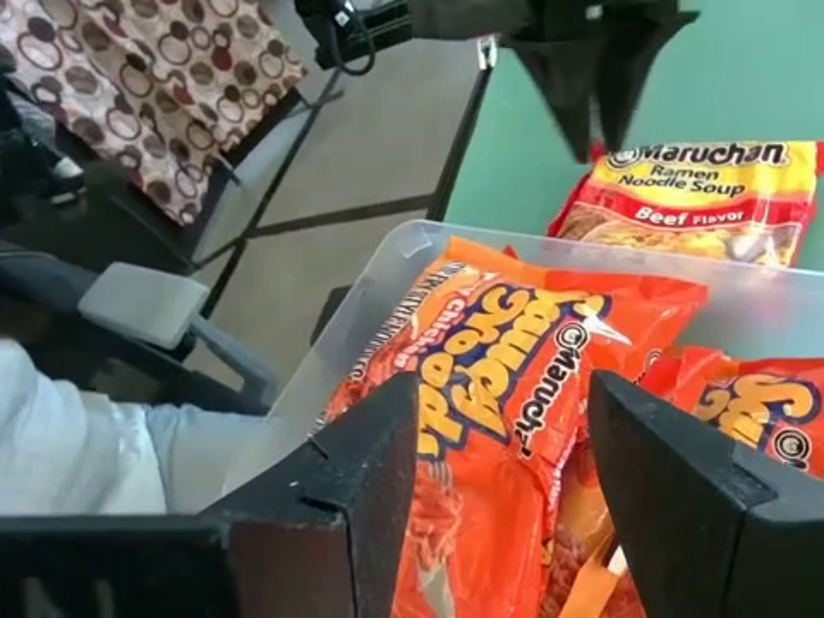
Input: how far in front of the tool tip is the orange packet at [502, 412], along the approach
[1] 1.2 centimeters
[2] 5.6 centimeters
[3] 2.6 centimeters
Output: [2] 5.6 centimeters
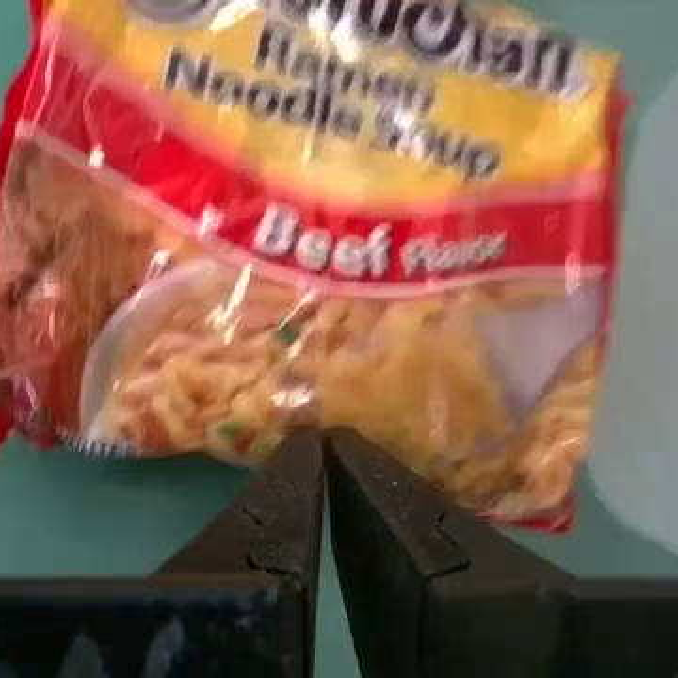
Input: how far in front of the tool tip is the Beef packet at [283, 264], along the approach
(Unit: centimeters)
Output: 0.6 centimeters
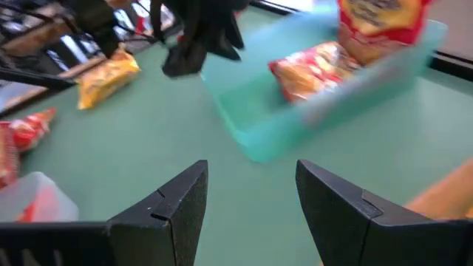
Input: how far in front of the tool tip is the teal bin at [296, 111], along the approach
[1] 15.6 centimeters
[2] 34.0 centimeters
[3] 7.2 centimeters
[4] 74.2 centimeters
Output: [1] 15.6 centimeters
